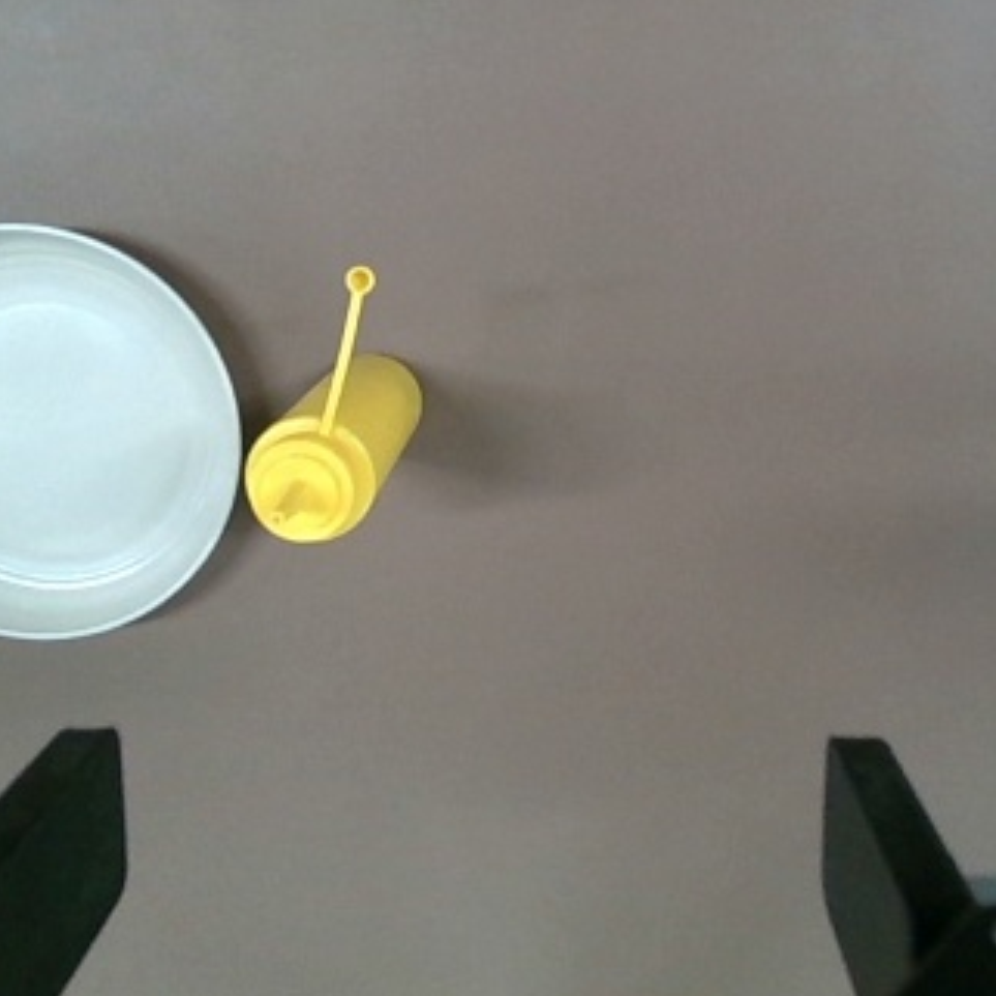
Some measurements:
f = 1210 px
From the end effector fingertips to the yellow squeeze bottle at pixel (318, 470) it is 0.27m.
